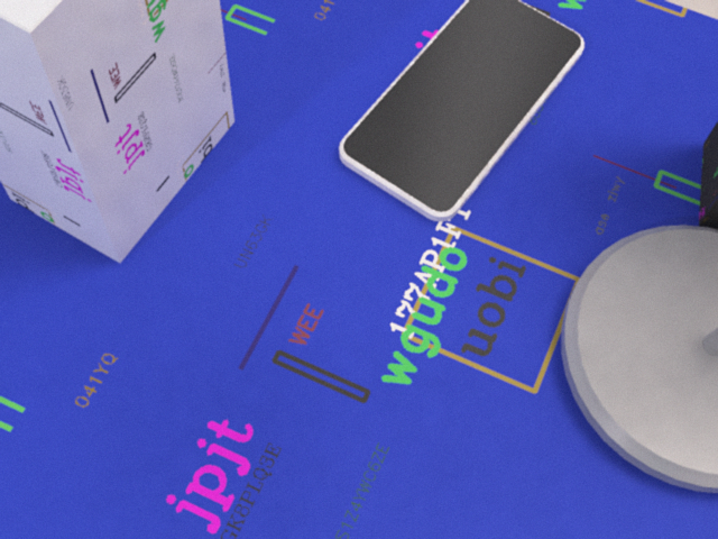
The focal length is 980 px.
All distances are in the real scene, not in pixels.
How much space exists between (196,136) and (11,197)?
0.099 meters

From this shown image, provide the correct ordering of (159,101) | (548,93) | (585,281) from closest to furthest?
(159,101) → (585,281) → (548,93)

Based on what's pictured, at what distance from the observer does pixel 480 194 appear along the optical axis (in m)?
0.514

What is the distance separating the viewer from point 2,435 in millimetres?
446

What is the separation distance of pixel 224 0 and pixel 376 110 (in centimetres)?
11.9

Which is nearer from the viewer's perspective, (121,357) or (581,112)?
(121,357)

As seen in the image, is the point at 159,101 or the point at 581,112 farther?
the point at 581,112

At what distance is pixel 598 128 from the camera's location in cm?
53.6

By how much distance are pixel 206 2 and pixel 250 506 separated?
22.5 centimetres

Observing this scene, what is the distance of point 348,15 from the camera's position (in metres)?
0.565

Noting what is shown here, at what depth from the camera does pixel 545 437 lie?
1.496 feet

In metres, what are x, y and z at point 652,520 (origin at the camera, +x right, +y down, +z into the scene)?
(0.132, 0.113, 0.441)

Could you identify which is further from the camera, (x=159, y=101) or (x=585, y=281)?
(x=585, y=281)

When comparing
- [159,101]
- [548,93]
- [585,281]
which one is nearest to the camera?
[159,101]

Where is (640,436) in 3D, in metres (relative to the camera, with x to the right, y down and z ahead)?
(0.126, 0.075, 0.439)

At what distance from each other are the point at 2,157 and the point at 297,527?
0.217 meters

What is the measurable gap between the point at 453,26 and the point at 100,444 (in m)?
0.297

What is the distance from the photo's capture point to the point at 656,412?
44.5 cm

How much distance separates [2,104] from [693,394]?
0.329 metres

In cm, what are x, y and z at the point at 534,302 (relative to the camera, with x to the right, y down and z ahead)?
(8.8, 1.7, 48.7)

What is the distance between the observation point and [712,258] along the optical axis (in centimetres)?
48.2

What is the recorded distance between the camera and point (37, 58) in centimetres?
34.6

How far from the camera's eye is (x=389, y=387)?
464 mm
